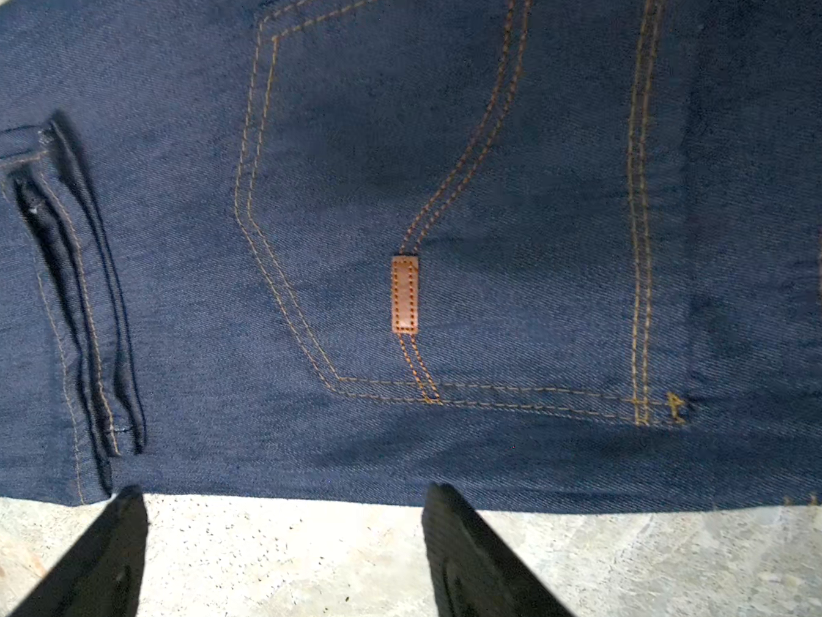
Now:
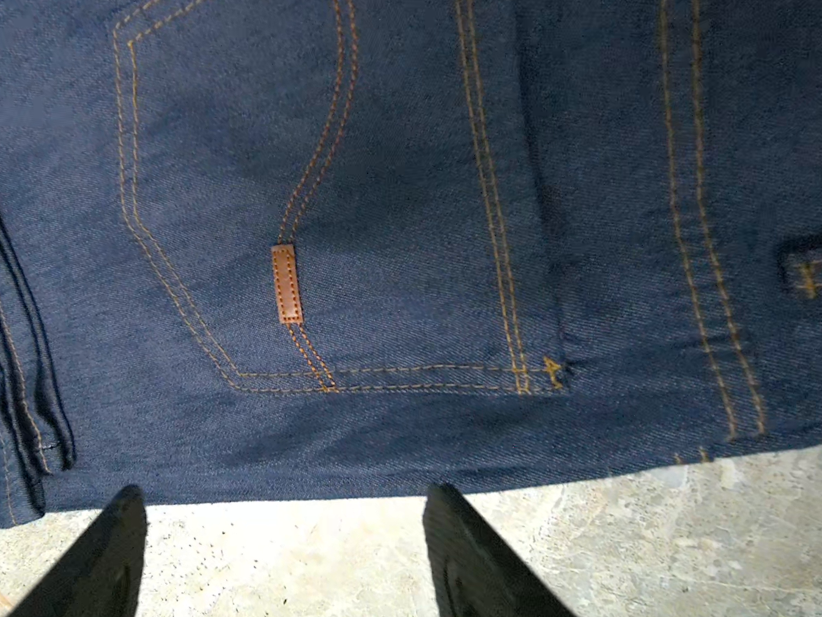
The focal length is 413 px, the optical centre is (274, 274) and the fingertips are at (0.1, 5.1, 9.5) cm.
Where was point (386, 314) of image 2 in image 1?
[504, 334]
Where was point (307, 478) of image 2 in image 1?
[396, 484]
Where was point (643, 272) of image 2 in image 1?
[780, 319]
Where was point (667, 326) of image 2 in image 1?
[799, 374]
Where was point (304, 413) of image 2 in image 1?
[403, 422]
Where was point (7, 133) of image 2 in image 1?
[117, 112]
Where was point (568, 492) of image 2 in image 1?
[657, 519]
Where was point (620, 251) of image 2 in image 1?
[758, 297]
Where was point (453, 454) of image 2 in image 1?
[567, 477]
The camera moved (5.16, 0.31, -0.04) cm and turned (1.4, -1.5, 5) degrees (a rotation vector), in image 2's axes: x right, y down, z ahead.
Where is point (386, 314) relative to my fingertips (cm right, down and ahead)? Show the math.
Match in image 1: (504, 334)
Lens distortion: small
With the camera's turn undone = (504, 334) rotated by (-1.4, 1.5, -5) degrees = (524, 324)
Shift in x = 524 - 386 = 138 px
Pixels from centre = 524 - 274 = 250 px
Depth = (focal length * move right - pixels from centre * move ahead) / shift = (413 * 5.16 - 250 * (-0.04)) / 138 = (2131.08 - (-10)) / 138 = 2141.08 / 138 = 15.5 cm
Right of the camera = (x - centre x) * depth / focal length = (386 - 274) * 15.5 / 413 = 4.2 cm
Down from the camera = (y - centre y) * depth / focal length = (314 - 274) * 15.5 / 413 = 1.5 cm
Offset = (right, down, depth) - fingertips = (4.2, 1.5, 15.5) - (0.1, 5.1, 9.5) = (4.1, -3.6, 6.0) cm
If I closed now, would that point be between the fingertips? no
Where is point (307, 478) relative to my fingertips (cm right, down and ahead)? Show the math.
Match in image 1: (396, 484)
Lens distortion: small
With the camera's turn undone = (396, 484) rotated by (-1.4, 1.5, -5) degrees = (428, 487)
Shift in x = 428 - 307 = 121 px
Pixels from centre = 428 - 274 = 154 px
Depth = (focal length * move right - pixels from centre * move ahead) / shift = (413 * 5.16 - 154 * (-0.04)) / 121 = (2131.08 - (-6.16)) / 121 = 2137.24 / 121 = 17.7 cm
Right of the camera ~ 1.4 cm
Down from the camera ~ 8.1 cm
Offset = (right, down, depth) - fingertips = (1.4, 8.1, 17.7) - (0.1, 5.1, 9.5) = (1.3, 3.0, 8.2) cm
If I closed now, would that point be between the fingertips? no
